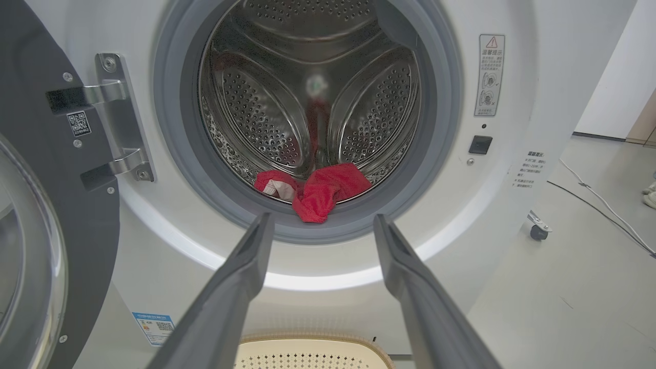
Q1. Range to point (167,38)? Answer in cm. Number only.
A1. 21.9

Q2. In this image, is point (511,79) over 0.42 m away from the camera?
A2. No

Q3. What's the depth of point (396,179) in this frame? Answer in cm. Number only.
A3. 27.8

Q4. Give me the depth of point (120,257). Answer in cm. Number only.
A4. 31.6

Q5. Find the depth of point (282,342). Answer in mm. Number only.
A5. 372

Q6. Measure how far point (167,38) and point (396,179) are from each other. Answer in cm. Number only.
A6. 26.0

